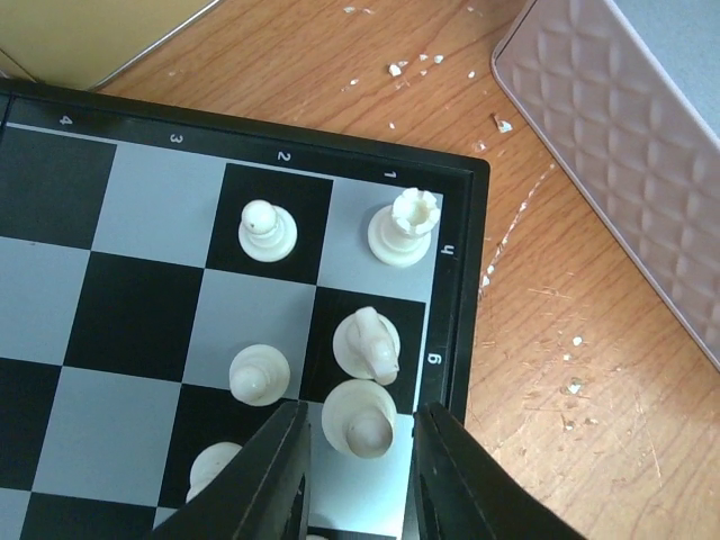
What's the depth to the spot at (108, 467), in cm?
11.3 cm from the camera.
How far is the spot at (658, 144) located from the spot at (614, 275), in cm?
Best guess: 5.0 cm.
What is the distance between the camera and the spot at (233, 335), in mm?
It's about 120 mm away.
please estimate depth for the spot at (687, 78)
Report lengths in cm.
Estimated at 15.9 cm.
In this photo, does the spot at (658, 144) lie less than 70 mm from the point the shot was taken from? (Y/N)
N
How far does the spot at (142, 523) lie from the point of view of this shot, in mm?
Somewhere near 111 mm.
